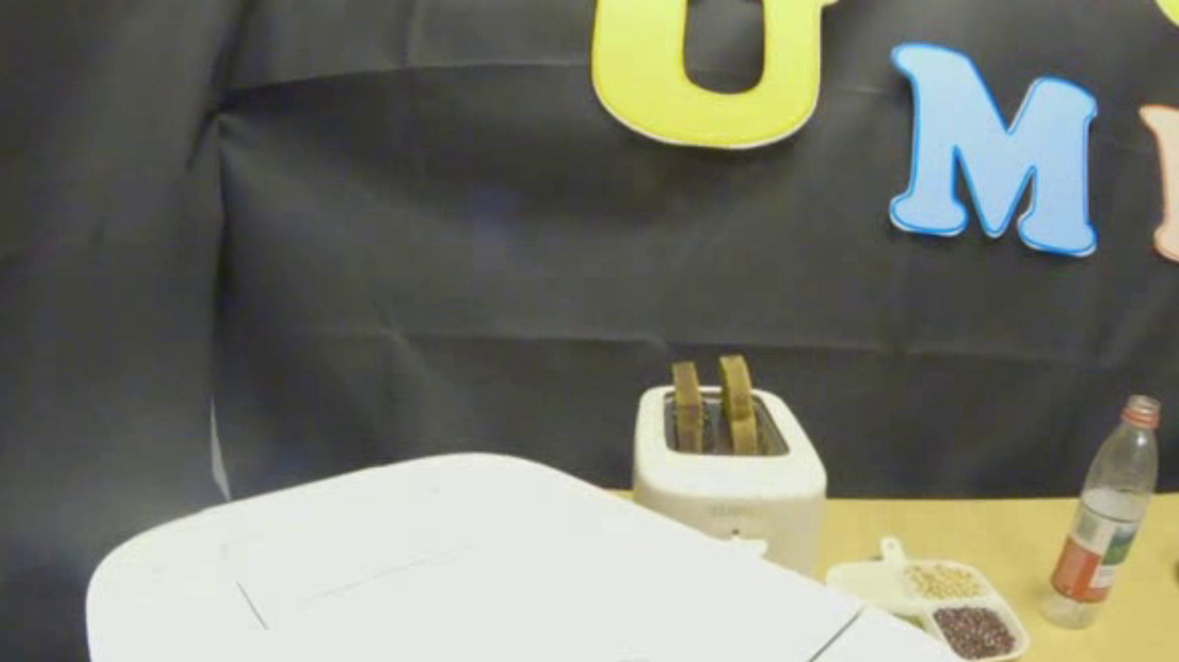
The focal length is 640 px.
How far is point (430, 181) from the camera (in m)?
0.741
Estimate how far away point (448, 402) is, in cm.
81.2
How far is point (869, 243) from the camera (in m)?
0.735
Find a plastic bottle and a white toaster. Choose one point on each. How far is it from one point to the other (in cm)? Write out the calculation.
Plastic bottle: at (1105, 508), depth ≈ 41.2 cm
White toaster: at (730, 466), depth ≈ 43.5 cm
Gap across the image ≈ 33.8 cm
Depth gap = 43.5 - 41.2 = 2.3 cm
Total distance = √(gap across the image² + depth gap²) = √(33.8² + 2.3²) = 33.9 cm
